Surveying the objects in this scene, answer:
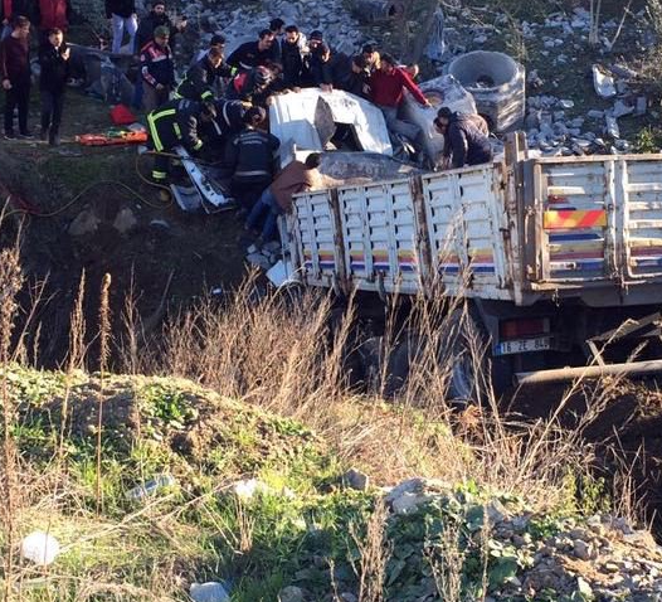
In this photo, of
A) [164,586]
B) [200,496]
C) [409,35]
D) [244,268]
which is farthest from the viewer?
[409,35]

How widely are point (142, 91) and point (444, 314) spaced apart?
348 inches

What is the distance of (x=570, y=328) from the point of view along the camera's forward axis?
941 centimetres

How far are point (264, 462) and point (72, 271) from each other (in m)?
9.22

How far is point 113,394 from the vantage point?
20.2 ft

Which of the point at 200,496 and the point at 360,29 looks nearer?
the point at 200,496

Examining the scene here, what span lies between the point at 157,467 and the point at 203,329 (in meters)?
5.08

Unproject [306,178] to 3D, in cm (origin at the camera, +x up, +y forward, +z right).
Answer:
(125, 1272, -25)

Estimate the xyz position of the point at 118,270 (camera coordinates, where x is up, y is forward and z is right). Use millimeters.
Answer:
(360, 14563, -2449)

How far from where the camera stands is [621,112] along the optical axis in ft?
57.9

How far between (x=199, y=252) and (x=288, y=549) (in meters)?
10.2

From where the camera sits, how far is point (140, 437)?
229 inches

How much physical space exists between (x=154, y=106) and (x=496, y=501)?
12.6m

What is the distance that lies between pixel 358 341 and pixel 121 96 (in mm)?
8489

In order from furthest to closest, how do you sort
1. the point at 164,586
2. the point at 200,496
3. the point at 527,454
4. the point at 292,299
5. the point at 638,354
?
the point at 292,299
the point at 638,354
the point at 527,454
the point at 200,496
the point at 164,586

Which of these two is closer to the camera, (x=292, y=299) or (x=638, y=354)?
(x=638, y=354)

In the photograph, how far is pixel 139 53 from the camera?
1786 cm

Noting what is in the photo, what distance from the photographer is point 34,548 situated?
465 centimetres

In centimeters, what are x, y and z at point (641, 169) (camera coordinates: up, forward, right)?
(93, 869, 218)

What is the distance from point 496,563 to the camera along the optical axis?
4.33 m

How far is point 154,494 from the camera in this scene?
17.5ft

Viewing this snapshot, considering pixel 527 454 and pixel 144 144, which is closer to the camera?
pixel 527 454

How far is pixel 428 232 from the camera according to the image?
9738 millimetres
